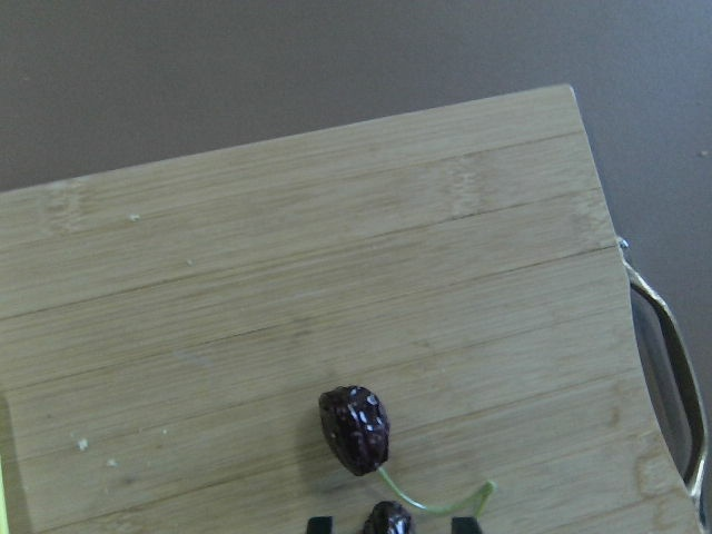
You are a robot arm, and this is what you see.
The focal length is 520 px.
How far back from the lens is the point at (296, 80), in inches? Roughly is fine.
About 8 inches.
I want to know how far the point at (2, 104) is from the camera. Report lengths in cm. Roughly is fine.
About 18 centimetres.
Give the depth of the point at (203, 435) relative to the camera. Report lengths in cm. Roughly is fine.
About 18 centimetres.
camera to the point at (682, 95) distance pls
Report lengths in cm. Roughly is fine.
About 22 centimetres.
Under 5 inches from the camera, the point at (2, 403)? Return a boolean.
False
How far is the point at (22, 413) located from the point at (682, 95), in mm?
About 283 millimetres.
